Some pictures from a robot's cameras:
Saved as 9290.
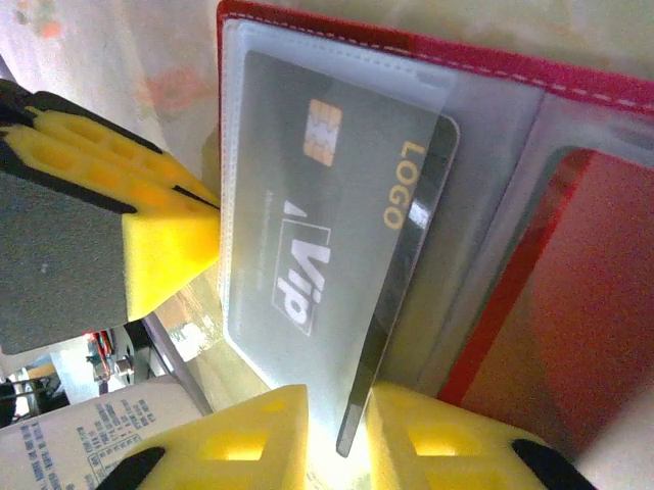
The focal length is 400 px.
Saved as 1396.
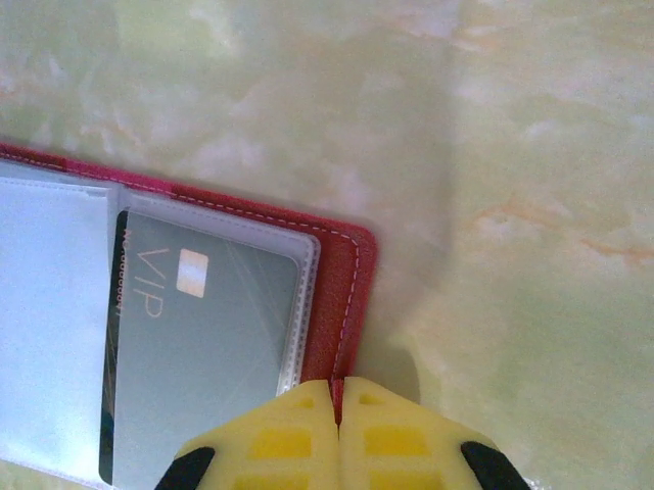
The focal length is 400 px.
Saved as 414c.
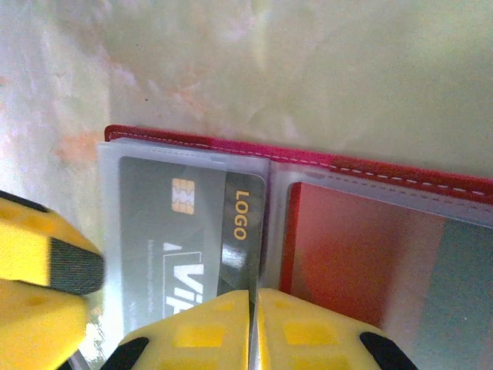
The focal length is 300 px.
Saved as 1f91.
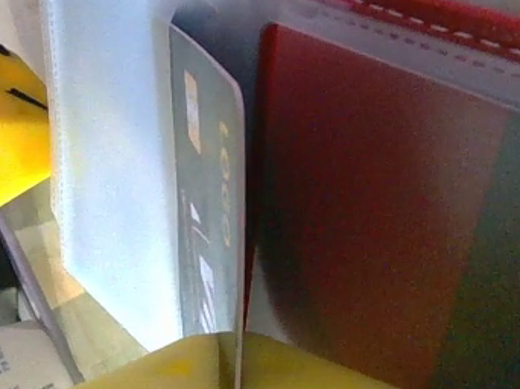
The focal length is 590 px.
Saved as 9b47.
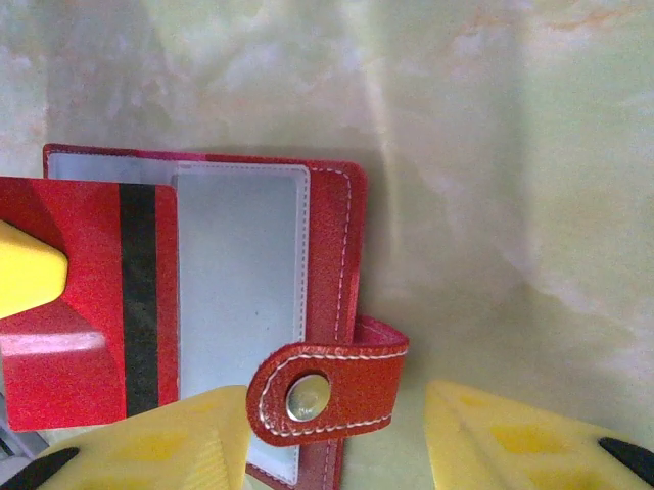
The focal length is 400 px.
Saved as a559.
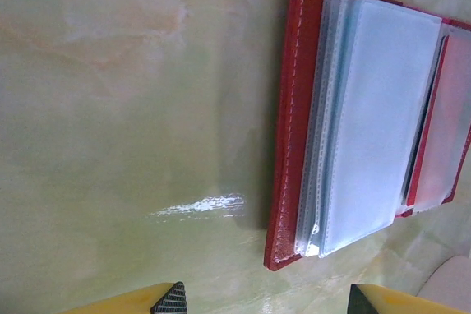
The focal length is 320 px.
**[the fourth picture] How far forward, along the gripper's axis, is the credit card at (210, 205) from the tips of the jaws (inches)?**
0.7 inches

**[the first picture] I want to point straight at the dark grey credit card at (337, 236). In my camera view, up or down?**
Up

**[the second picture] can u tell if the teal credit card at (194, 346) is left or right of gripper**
Left

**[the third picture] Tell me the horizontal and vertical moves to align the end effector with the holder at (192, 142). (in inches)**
Left: 0.9 inches and up: 1.6 inches

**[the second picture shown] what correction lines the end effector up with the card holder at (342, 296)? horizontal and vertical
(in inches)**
Right: 0.1 inches and up: 0.8 inches

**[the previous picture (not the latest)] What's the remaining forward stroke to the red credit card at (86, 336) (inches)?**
1.4 inches

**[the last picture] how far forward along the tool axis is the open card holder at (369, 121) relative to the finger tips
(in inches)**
2.0 inches

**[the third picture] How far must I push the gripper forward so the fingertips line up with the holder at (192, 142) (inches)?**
1.4 inches

